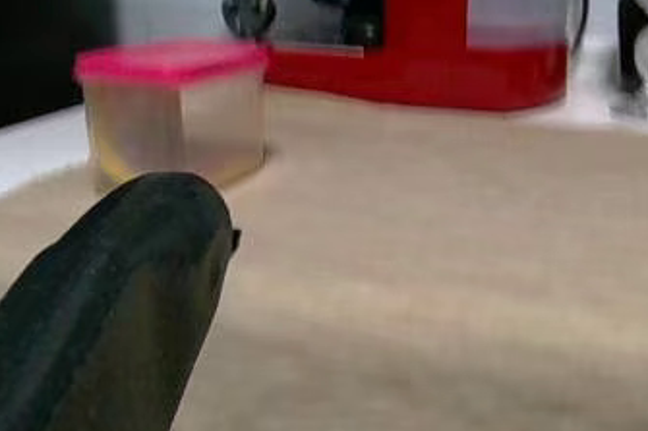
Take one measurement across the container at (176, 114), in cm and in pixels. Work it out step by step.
Actual size ≈ 9.0 cm
Endpoints: (87, 118), (265, 112)
Size in the image = √((265 − 87)² + (118 − 112)²) = 178 px
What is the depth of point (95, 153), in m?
0.38
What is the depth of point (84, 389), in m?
0.06
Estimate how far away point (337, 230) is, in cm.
33.8
